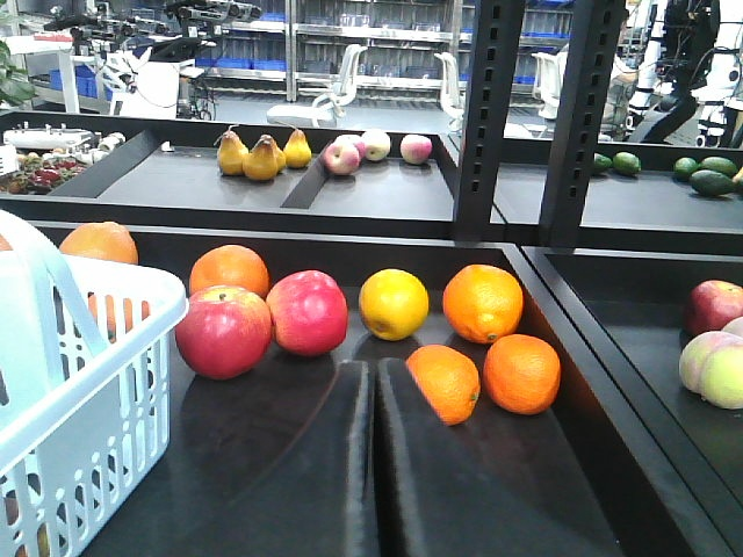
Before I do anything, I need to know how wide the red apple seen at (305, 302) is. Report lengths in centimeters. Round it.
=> roughly 8 cm
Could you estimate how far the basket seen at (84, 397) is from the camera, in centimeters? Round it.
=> roughly 33 cm
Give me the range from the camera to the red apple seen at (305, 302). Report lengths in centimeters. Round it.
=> roughly 59 cm
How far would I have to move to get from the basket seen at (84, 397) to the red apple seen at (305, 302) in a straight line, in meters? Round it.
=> roughly 0.28 m
